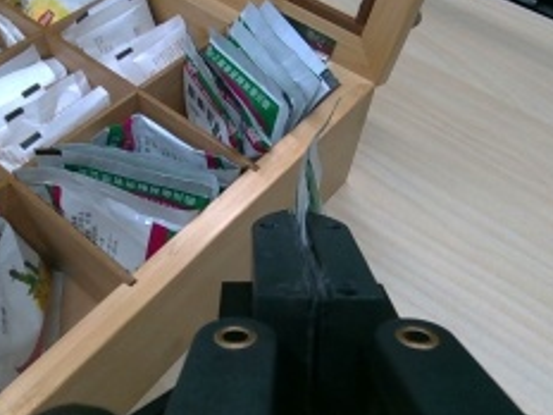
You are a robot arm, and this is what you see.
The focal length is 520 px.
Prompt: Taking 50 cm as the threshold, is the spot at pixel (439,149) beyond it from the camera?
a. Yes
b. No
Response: b. No

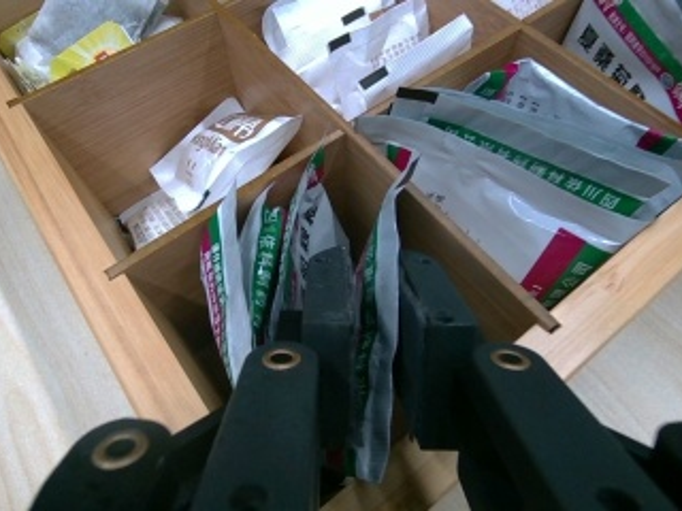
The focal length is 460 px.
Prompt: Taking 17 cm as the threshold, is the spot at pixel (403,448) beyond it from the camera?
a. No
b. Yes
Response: a. No

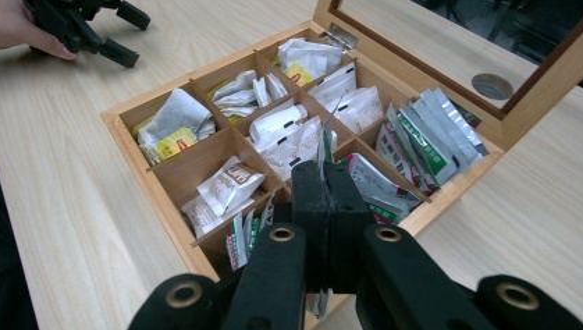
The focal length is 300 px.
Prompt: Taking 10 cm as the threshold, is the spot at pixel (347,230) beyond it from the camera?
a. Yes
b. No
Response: b. No

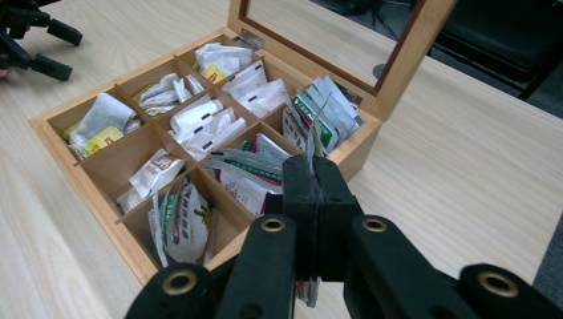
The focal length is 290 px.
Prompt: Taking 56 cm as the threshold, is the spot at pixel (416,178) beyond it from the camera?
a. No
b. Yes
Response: a. No

